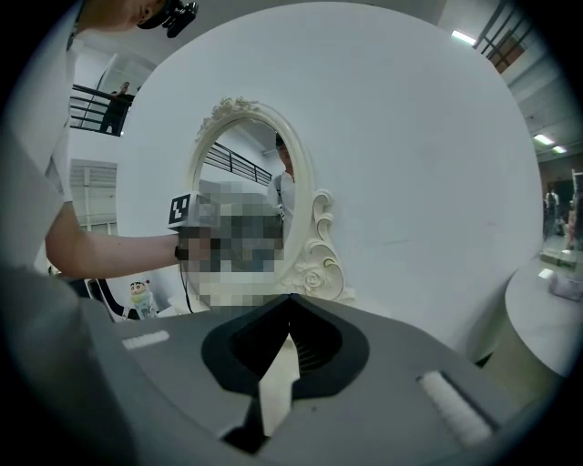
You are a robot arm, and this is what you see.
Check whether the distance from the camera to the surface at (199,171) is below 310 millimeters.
no
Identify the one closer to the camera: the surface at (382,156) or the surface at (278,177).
the surface at (382,156)
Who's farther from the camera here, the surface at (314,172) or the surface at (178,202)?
the surface at (314,172)
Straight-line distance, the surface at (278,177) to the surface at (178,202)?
approx. 293 millimeters
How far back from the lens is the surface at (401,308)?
approx. 327 millimeters
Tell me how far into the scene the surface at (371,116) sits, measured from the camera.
approx. 290 millimeters
